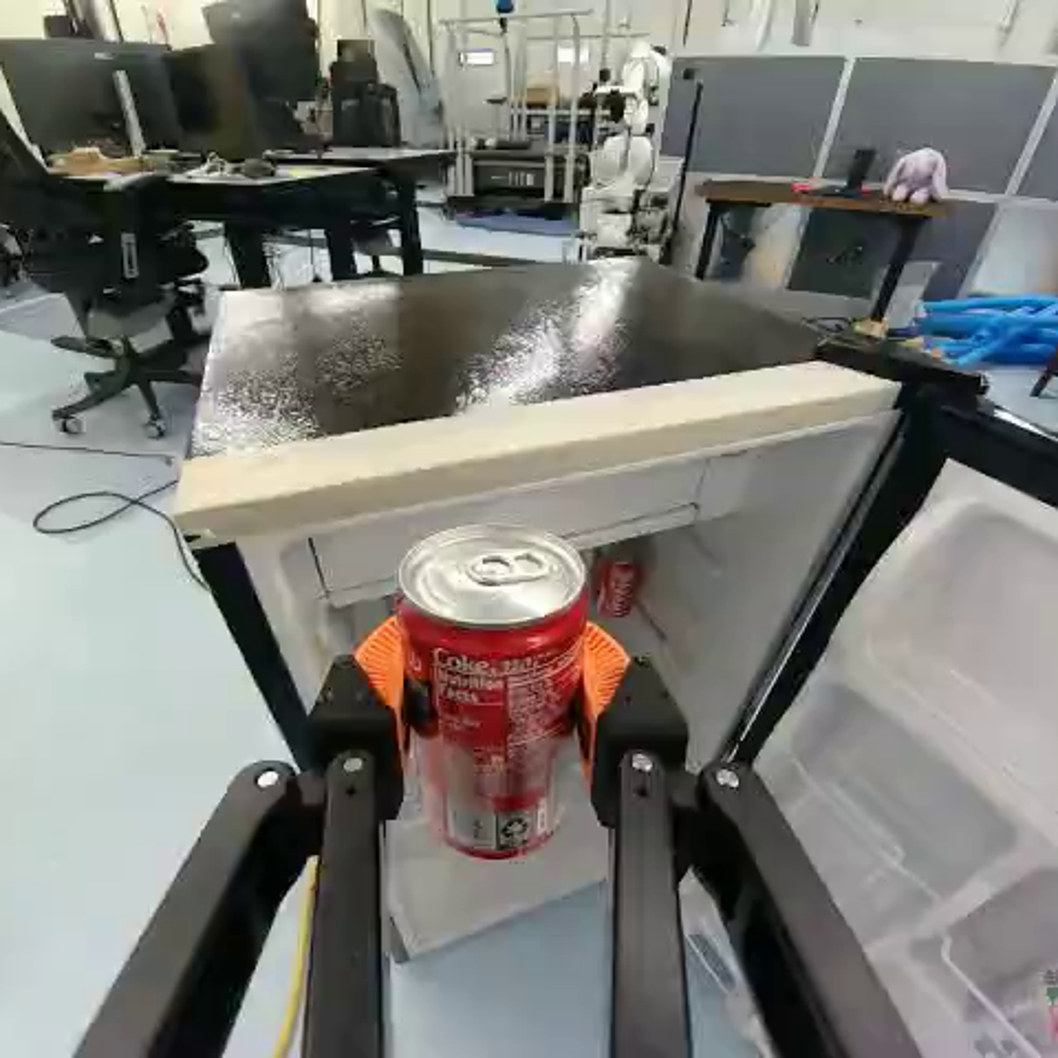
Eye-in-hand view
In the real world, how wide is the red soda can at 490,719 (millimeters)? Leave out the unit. 44
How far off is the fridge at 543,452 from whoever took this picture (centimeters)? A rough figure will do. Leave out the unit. 28
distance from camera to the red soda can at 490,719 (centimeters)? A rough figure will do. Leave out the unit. 15
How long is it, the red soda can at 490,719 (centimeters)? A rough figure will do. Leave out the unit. 11
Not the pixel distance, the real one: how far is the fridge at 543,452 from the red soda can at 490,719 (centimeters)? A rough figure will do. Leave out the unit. 16
